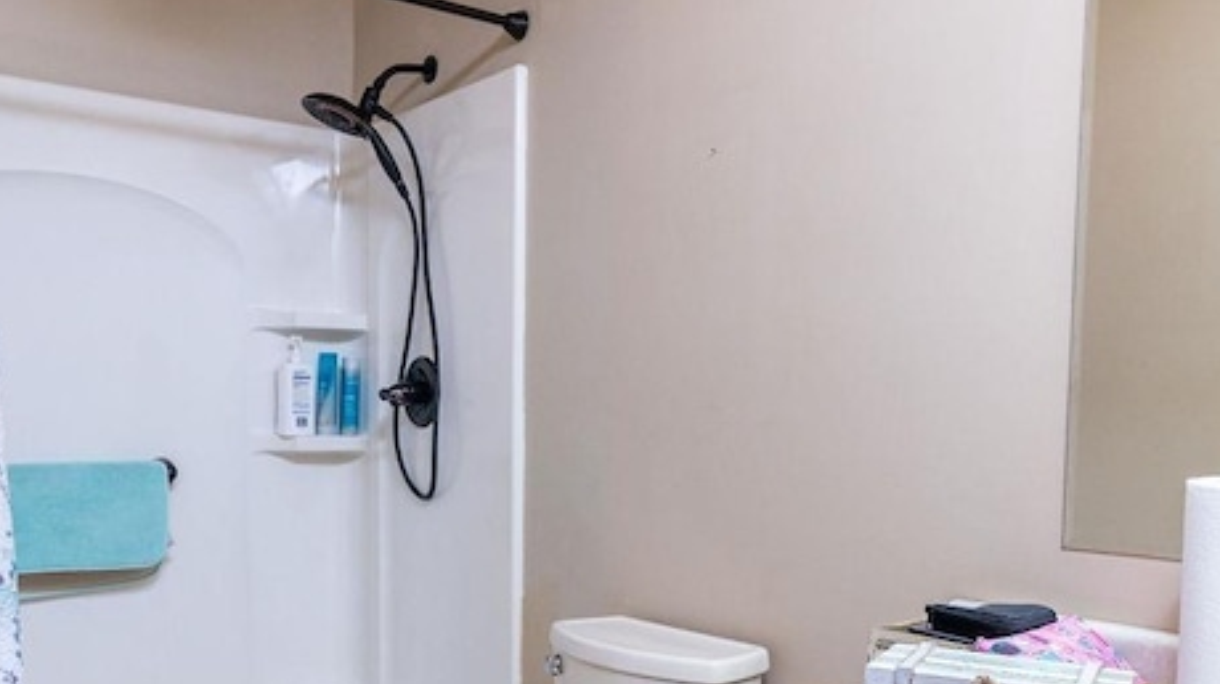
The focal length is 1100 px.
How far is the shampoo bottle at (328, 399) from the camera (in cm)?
288.5
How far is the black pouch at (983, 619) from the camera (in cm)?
126.3
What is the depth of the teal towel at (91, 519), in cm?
248.0
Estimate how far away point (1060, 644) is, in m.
1.260
